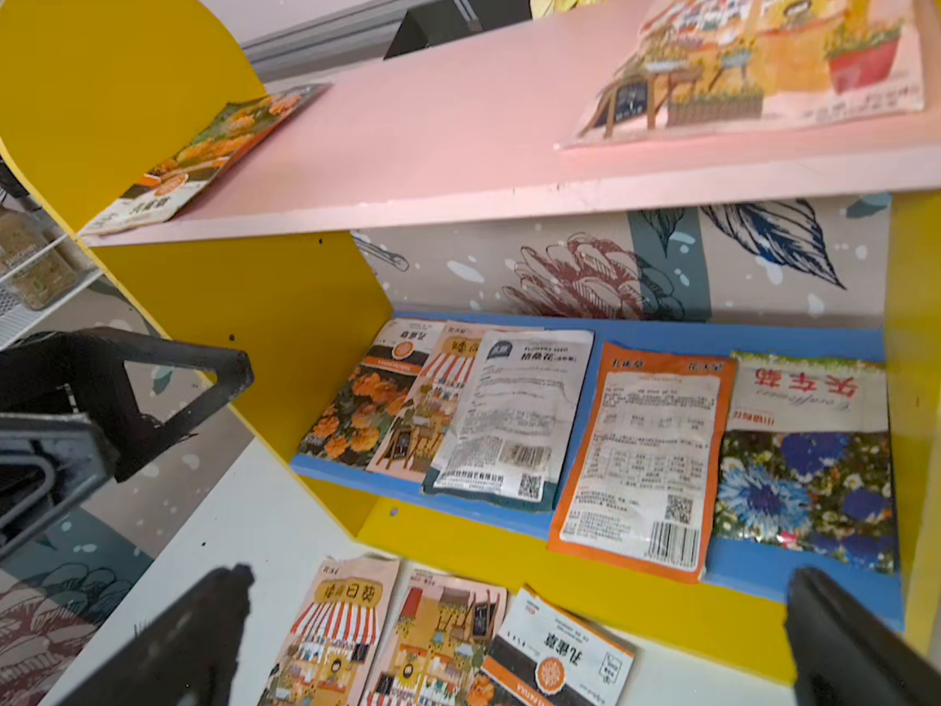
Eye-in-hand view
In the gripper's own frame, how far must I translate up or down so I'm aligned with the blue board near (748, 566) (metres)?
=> down 0.199
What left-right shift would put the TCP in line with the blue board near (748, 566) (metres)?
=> right 0.140
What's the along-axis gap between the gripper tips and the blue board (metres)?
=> 0.160
